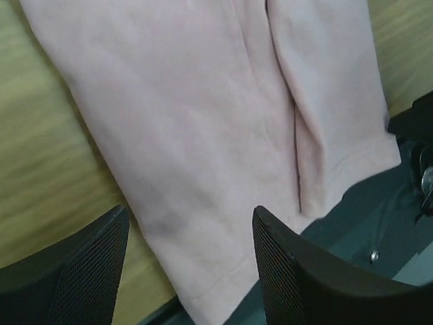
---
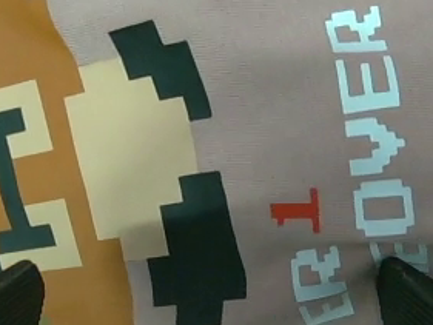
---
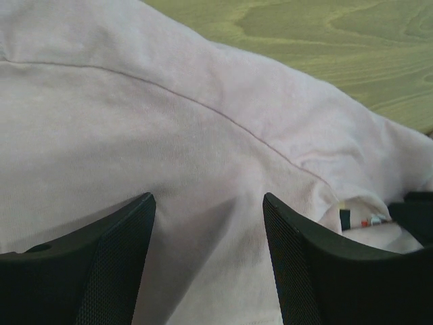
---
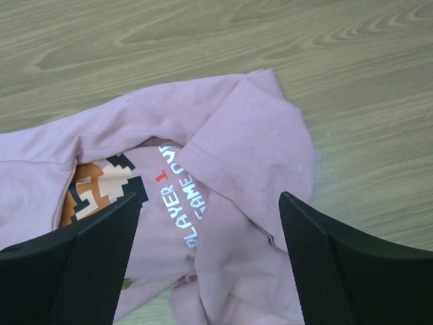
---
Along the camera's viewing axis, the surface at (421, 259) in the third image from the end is 145 mm out.
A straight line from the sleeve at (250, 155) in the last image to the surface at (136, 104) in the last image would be 141 mm long.
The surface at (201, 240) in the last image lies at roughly 225 mm from the camera.
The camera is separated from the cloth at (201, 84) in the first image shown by 203 mm.
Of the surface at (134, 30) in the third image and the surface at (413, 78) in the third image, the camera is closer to the surface at (134, 30) in the third image.
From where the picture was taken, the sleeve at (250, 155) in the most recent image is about 238 mm away.
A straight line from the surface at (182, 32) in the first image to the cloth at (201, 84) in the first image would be 30 mm long.
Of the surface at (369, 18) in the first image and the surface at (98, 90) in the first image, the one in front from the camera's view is the surface at (98, 90) in the first image.
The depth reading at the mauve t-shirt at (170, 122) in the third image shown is 166 mm.
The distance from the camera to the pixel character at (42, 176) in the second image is 170 mm.
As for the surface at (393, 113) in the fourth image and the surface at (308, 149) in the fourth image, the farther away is the surface at (393, 113) in the fourth image.
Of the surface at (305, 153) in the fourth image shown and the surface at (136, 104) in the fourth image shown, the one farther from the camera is the surface at (136, 104) in the fourth image shown.
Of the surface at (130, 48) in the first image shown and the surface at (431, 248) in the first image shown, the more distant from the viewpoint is the surface at (431, 248) in the first image shown.
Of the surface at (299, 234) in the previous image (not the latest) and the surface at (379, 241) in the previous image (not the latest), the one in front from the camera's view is the surface at (299, 234) in the previous image (not the latest).
